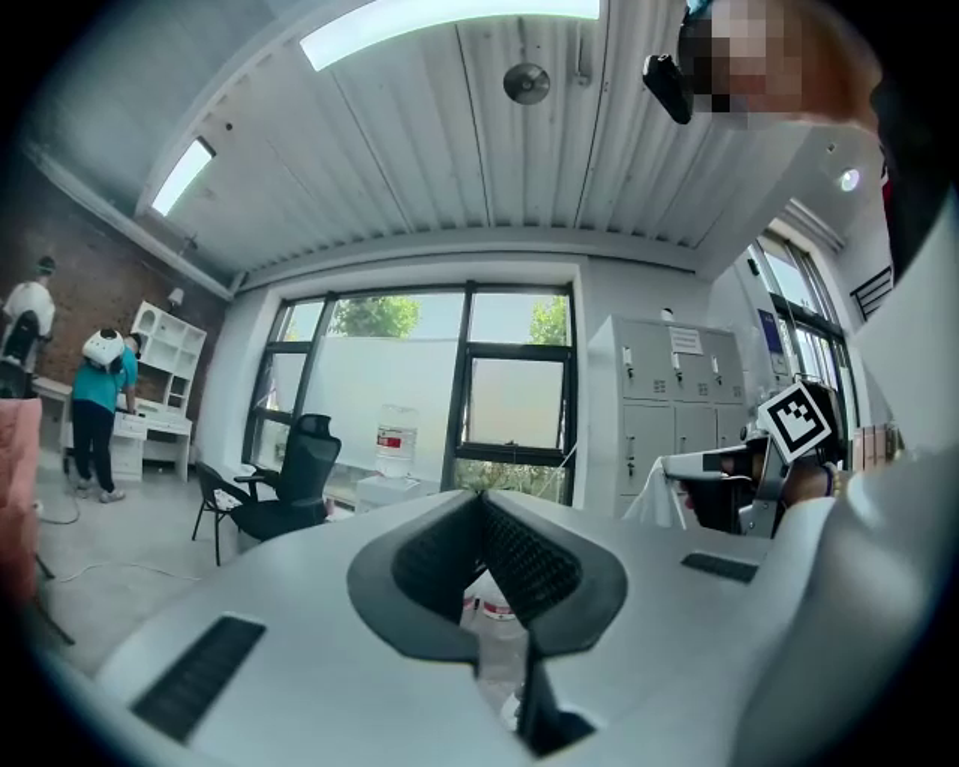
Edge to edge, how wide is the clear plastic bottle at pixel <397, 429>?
about 23 centimetres

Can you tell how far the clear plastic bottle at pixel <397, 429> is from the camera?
about 132 centimetres

